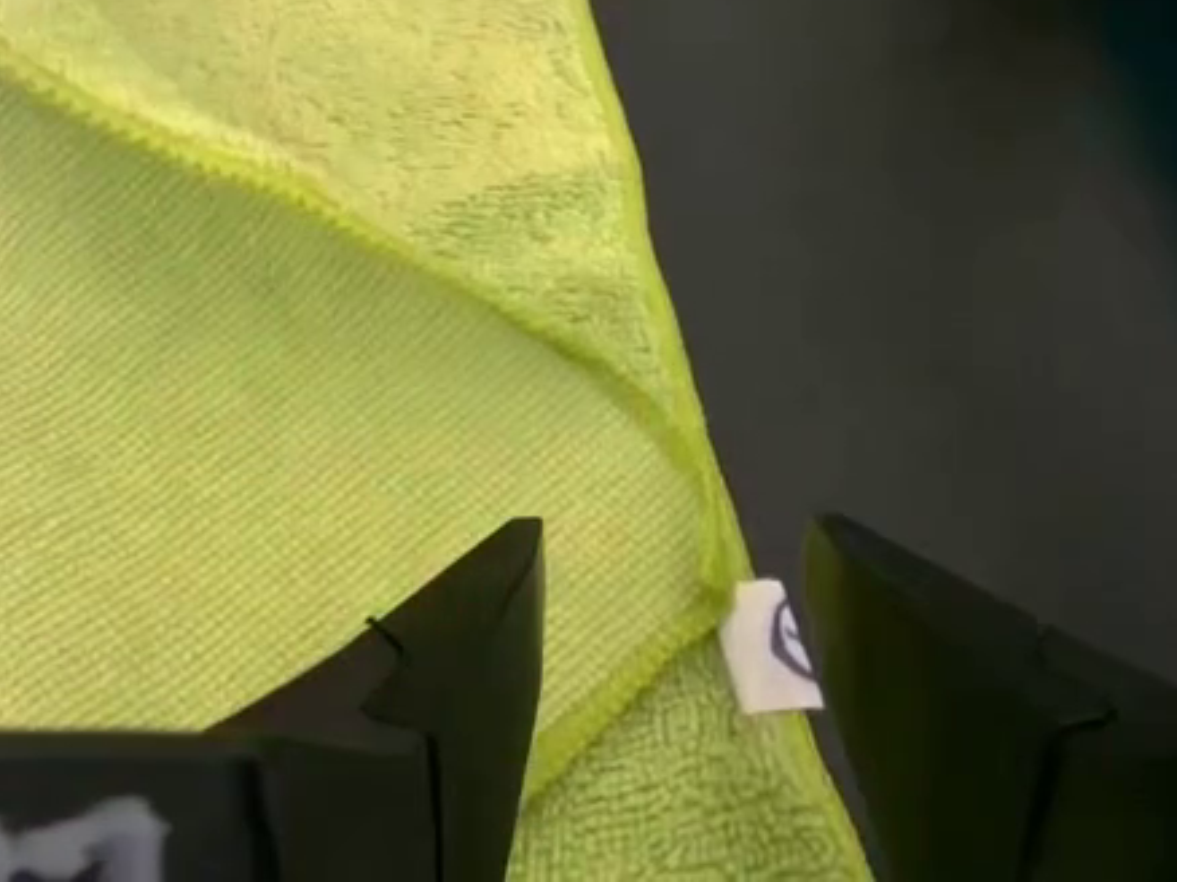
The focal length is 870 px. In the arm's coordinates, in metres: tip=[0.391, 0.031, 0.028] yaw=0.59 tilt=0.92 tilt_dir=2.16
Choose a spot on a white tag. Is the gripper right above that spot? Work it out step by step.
White tag: at (764, 652)
Spot straight below the gripper: (657, 629)
Gap right in the picture ≈ 0.016 m
Gap up in the picture ≈ -0.003 m
Picture right, in the arm's axes = (cos(yaw), sin(yaw)) = (cos(0.59), sin(0.59)) = (0.831, 0.556)
Picture up, in the arm's axes = (-sin(yaw), cos(yaw)) = (-0.556, 0.831)
Move = gap right × picture right + gap up × picture up = 0.016 × (0.831, 0.556) + (-0.003) × (-0.556, 0.831) = (0.015, 0.006) m
Goal = tip + move = (0.391, 0.031) + (0.015, 0.006) = (0.406, 0.037) m
Length of the move = √(0.015² + 0.006²) = 0.016 m
Lined up (within 0.02 m)? 0.016 < 0.02, so yes
